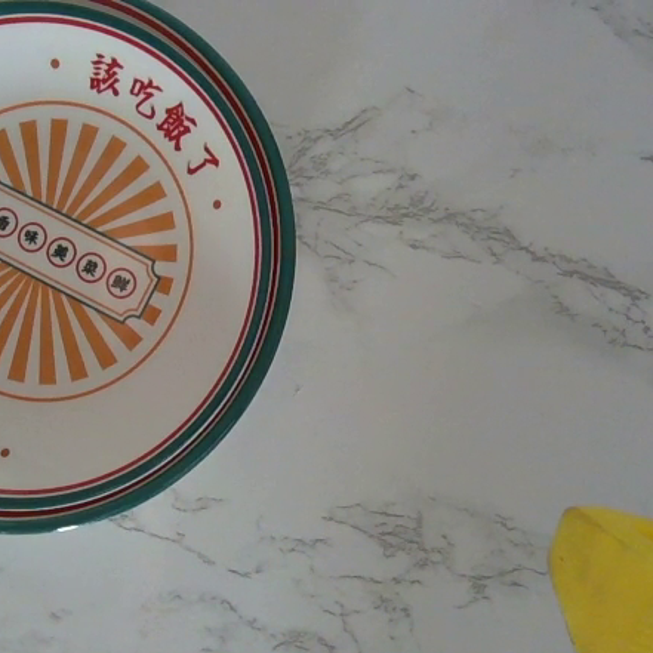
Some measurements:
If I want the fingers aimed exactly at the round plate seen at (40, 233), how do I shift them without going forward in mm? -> left by 83 mm, then up by 5 mm
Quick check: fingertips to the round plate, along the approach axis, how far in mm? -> about 140 mm
